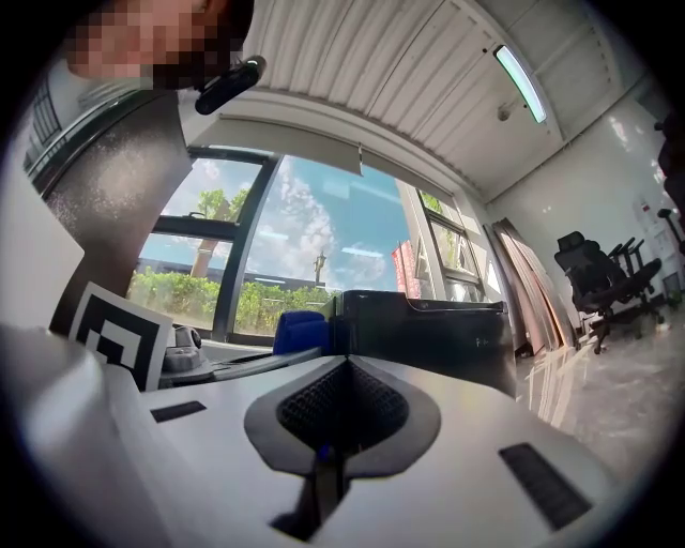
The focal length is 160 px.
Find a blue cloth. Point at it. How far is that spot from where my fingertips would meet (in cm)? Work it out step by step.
Where the fingertips would meet: pixel (338, 352), depth ≈ 10.7 cm
Blue cloth: pixel (303, 330), depth ≈ 14.4 cm
Ahead = object depth − fingertip depth = 14.4 − 10.7 = 3.7 cm
Right of the fingertips ≈ -3.5 cm
Down from the fingertips ≈ -0.3 cm
Straight-line distance = √(ahead² + right² + down²) = √(3.7² + (-3.5)² + (-0.3)²) = 5.1 cm
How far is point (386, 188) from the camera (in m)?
1.855
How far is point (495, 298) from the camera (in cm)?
158.2
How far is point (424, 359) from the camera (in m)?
0.146
